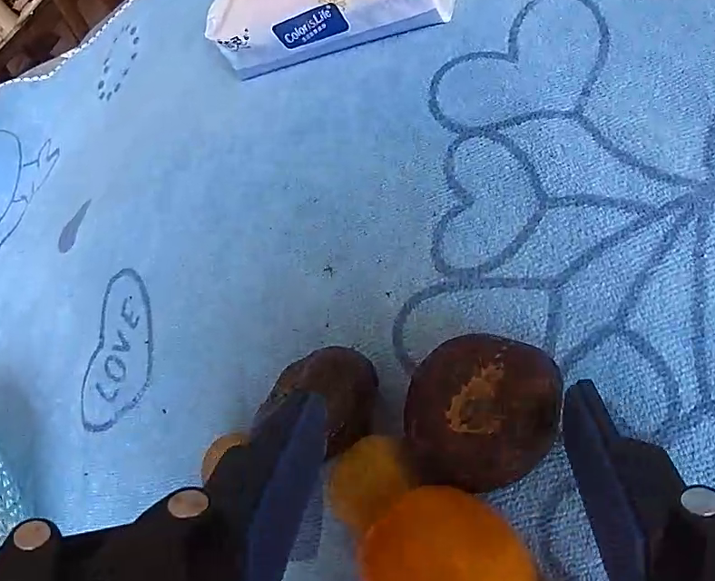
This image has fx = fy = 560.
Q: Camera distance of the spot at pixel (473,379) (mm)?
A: 131 mm
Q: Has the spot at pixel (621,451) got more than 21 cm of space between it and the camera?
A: no
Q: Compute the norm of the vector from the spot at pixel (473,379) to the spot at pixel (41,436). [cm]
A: 24.6 cm
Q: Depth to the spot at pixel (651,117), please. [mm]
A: 152 mm
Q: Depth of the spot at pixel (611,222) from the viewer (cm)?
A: 14.7 cm
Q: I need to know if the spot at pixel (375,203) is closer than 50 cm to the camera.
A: yes
